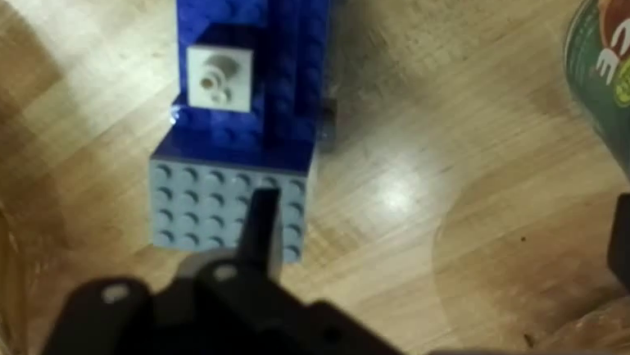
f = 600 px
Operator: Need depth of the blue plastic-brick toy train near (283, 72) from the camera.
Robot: The camera is 18.2 cm from the blue plastic-brick toy train near (283, 72).
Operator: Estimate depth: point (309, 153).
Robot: 18.8 cm from the camera.
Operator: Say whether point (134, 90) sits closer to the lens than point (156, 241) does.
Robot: no
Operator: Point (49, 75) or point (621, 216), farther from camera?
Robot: The farther one is point (49, 75).
